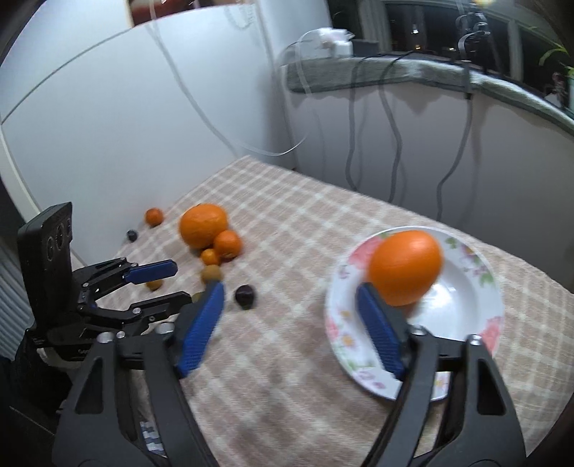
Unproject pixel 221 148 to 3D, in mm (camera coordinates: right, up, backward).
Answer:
(-156, 182, -470)

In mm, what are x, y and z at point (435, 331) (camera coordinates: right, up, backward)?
(136, -97, -155)

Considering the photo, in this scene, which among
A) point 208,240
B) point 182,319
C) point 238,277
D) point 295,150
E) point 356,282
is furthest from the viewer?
point 295,150

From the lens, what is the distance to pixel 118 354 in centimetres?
5.4

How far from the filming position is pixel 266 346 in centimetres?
19.1

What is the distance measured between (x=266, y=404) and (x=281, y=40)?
703 mm

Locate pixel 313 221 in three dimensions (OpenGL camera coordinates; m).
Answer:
(0.034, 0.008, -0.303)

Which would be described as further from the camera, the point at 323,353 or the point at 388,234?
the point at 388,234

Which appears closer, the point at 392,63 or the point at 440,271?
the point at 440,271

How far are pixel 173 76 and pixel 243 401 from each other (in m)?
0.516

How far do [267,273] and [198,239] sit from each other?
103 mm

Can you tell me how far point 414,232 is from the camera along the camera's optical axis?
172 millimetres

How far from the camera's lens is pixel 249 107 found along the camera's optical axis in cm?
47.7

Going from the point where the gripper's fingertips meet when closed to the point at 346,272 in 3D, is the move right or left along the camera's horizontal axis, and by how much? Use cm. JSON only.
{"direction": "right", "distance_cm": 5.3}

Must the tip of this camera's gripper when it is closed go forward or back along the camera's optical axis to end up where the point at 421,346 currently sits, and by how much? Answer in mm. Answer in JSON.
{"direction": "back", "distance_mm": 70}

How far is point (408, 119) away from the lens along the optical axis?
343 millimetres

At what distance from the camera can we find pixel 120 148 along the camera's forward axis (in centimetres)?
30.4

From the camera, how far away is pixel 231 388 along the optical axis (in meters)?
0.162

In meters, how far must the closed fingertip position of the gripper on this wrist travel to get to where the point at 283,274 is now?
0.124

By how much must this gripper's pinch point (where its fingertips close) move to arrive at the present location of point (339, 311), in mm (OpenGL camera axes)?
(42, -36, -47)

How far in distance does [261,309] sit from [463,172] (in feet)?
1.395

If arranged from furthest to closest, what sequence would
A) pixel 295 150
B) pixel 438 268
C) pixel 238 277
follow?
pixel 295 150 > pixel 238 277 > pixel 438 268

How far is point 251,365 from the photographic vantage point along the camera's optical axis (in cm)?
17.8

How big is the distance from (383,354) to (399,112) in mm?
425

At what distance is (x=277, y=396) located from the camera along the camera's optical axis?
152mm

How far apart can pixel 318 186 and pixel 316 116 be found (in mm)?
251
